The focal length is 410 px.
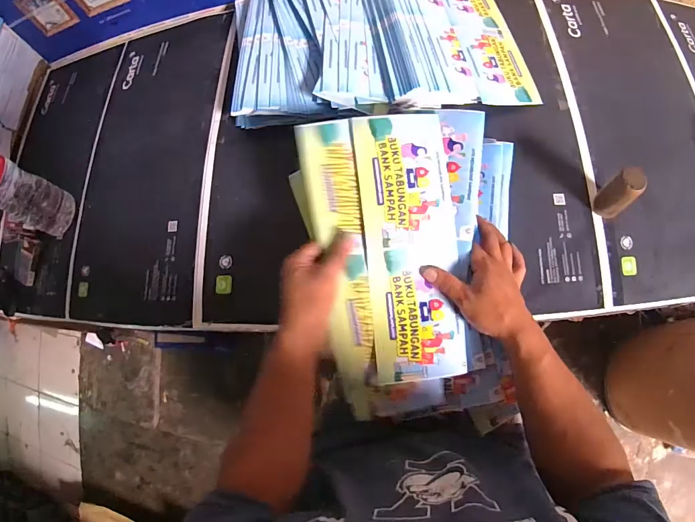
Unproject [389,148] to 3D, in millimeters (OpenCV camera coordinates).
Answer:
(47, -127, 458)

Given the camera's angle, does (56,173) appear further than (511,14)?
Yes

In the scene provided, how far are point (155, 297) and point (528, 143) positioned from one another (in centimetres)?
59.7

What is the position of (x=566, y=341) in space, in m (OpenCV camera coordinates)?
(0.691, 0.261, 1.164)

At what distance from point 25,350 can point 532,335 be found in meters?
1.984

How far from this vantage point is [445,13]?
0.566 m

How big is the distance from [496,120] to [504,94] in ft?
0.142

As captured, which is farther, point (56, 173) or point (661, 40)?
point (56, 173)

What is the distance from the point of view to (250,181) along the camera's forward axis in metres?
0.591

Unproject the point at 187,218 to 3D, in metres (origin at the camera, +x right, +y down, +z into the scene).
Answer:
(-0.242, -0.062, 0.592)

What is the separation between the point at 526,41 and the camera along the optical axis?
0.567 metres

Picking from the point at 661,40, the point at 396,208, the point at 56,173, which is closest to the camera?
the point at 396,208

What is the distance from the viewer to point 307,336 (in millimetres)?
438

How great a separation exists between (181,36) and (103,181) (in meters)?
0.328

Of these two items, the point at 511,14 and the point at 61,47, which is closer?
the point at 511,14

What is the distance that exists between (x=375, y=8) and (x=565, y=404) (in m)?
0.622

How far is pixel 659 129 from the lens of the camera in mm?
501

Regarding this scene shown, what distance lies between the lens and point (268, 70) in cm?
57.9

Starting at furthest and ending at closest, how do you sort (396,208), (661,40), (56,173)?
(56,173) > (661,40) > (396,208)

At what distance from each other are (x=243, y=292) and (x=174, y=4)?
622 mm

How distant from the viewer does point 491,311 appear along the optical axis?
417mm

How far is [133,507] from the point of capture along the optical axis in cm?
131.1

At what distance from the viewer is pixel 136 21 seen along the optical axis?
2.338 feet
